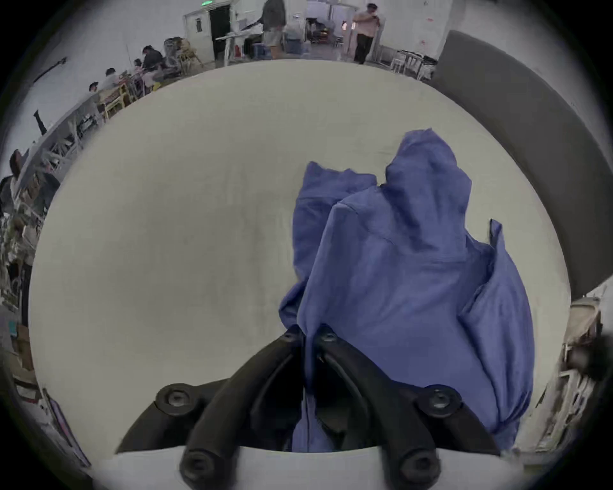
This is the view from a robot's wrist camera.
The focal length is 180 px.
Taking point (170, 226) as the reference, point (319, 151) is farther away by 5.6 cm.
